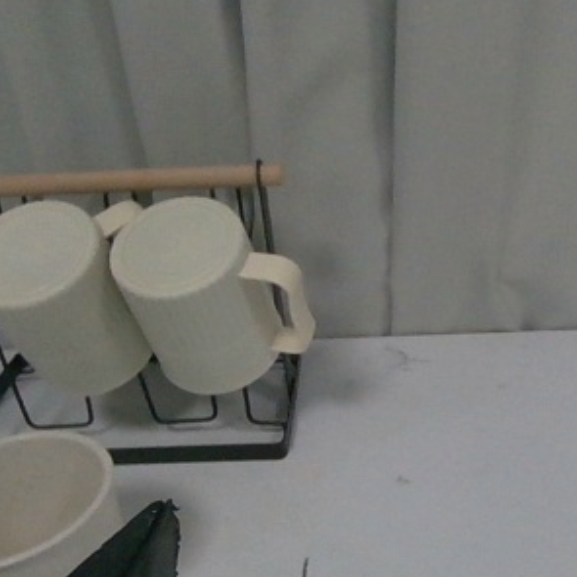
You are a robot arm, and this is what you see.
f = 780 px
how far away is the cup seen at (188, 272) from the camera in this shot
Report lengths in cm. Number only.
41.1
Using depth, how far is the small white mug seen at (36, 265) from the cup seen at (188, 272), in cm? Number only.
8.3
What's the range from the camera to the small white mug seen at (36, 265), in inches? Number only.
16.3
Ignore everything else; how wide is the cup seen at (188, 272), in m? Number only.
0.085
